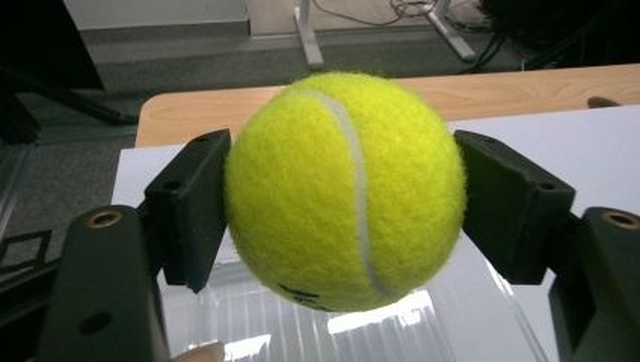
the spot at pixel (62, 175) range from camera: 106.5 cm
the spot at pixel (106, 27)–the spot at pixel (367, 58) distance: 123.7 cm
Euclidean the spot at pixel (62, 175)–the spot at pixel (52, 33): 44.4 cm
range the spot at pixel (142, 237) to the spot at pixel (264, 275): 3.5 cm
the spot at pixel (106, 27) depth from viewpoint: 149.7 cm
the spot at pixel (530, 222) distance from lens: 7.8 cm
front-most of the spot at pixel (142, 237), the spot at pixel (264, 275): the spot at pixel (142, 237)
